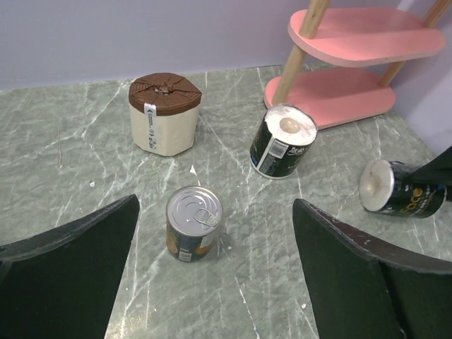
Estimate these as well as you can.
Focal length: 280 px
Reading the camera's view from left to right, is the gripper reached before the brown lid at <168, 91>?
[A] no [B] yes
A
Starting at the black-printed roll at <286, 134> in the picture, which horizontal direction leads toward the brown lid at <168, 91>, left or right?
[A] left [B] right
A
If the image is read out row by row starting from the top, is the brown lid at <168, 91> reached before the small metal can at <193, 207>?
[A] no [B] yes
B
Is the small metal can at <193, 207>'s center x pixel coordinate greater than the black-printed roll at <286, 134>'s?
[A] no [B] yes
A
